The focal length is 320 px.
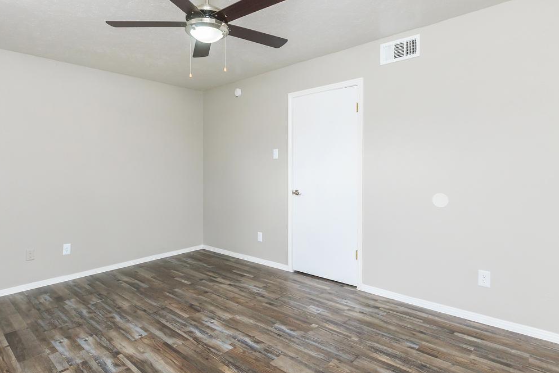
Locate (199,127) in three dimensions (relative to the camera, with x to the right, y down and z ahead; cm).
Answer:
(-126, -92, 501)

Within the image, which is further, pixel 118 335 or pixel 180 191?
pixel 180 191

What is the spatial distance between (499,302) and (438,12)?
2.34 metres

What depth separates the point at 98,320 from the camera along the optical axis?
260 centimetres

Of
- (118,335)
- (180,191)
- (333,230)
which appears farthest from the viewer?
(180,191)

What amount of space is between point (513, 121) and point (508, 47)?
0.56m

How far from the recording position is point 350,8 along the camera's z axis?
8.32 feet

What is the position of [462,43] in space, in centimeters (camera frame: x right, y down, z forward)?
(149, -117, 273)

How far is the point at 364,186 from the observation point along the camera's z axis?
3315mm

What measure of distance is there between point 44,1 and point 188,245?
3.45m

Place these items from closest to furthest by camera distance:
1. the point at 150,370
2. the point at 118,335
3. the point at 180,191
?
the point at 150,370 < the point at 118,335 < the point at 180,191

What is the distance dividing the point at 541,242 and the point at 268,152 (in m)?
2.85

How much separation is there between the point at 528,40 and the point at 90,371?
3.75m

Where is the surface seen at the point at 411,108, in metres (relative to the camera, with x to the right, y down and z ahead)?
(1.20, -0.71, 3.01)

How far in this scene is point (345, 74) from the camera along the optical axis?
3431 mm

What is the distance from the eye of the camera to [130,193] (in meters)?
4.20

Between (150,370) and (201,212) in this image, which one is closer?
(150,370)

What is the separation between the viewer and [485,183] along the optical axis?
2.67 metres

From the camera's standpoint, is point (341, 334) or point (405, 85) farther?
point (405, 85)

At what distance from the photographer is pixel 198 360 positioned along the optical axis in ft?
6.85

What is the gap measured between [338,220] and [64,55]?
134 inches

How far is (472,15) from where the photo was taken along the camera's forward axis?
267 cm

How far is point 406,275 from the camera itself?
3.07 metres
